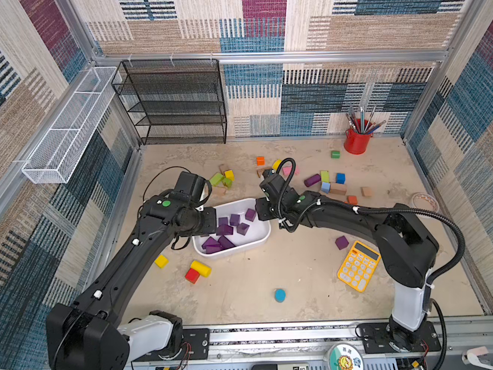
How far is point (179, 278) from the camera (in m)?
0.864
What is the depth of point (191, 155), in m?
1.181
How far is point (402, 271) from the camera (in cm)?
50.0
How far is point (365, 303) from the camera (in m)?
0.818
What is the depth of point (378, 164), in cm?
114.1
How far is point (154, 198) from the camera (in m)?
0.567
